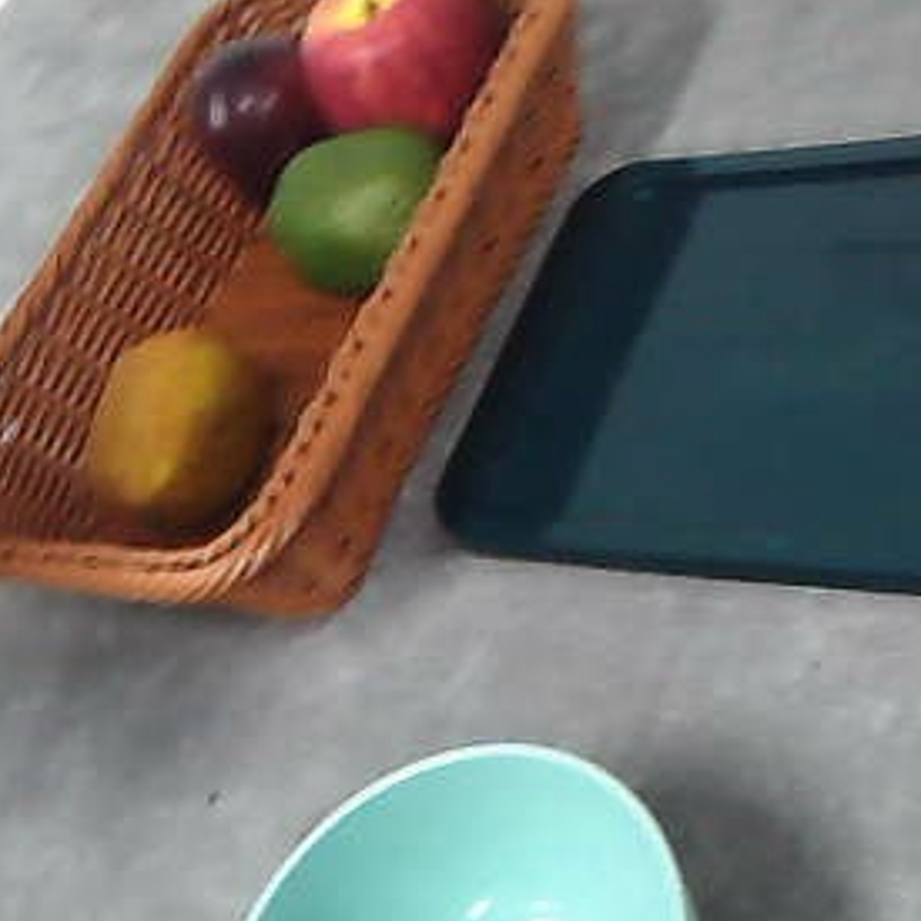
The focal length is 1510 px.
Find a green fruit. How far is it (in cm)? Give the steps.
Position in the image: (346, 195)
Opposite edges: (305, 280), (381, 127)
Span in pixels = sqrt((381 - 305)^2 + (280 - 127)^2) = 171 px
Physical span: about 5.9 cm
Depth = focal length * physical span / span in pixels = 1510 * 5.9 / 171 = 52.1 cm
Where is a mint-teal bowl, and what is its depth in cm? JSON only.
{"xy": [497, 875], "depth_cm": 38.6}
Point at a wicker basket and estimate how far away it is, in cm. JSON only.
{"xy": [162, 249], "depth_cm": 59.3}
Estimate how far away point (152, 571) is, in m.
0.447
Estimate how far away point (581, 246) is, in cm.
52.4
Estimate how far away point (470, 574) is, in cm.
47.4
